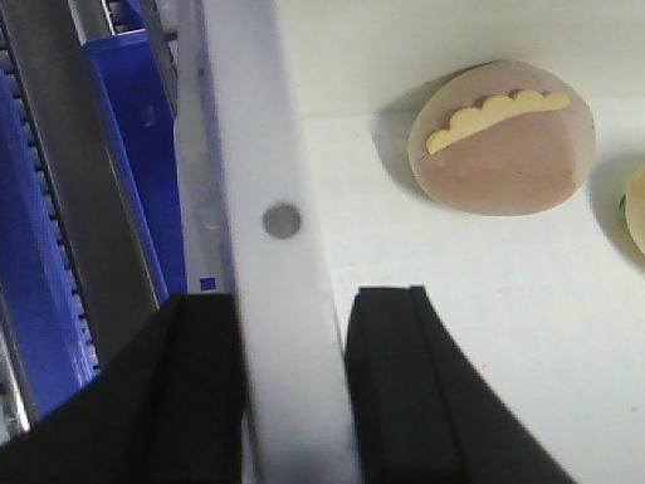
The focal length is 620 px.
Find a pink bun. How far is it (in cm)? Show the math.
Position in the image: (502, 140)
Edges: (407, 138), (595, 138)
Size in pixels = 595 - 407 = 188 px
Real size ≈ 9.2 cm
Depth = focal length * real size / size in pixels = 620 * 9.2 / 188 = 30.3 cm
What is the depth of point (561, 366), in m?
0.32
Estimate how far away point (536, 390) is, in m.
0.31
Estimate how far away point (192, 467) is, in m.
0.07
